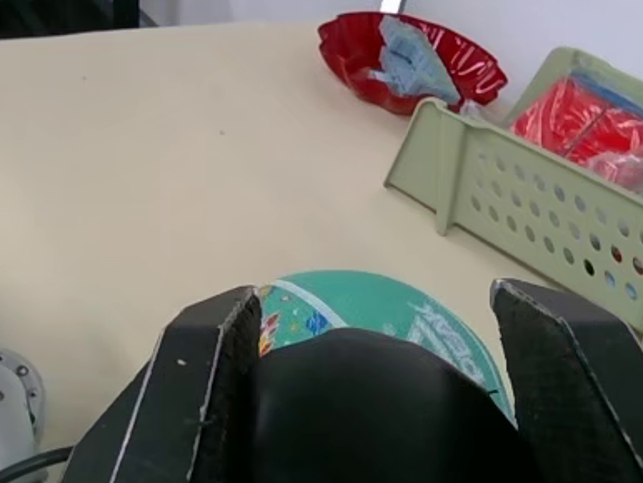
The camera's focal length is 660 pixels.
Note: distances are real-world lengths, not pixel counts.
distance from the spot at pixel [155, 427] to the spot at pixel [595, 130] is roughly 66.5 centimeters
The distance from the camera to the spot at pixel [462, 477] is 7.3 centimeters.
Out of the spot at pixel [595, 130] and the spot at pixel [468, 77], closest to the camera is the spot at pixel [595, 130].
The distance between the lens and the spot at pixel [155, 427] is 6.3 centimeters.
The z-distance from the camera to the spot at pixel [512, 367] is 9.2 centimeters.
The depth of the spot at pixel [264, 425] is 7.4 centimeters.
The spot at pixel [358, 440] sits 7.3 centimeters from the camera.
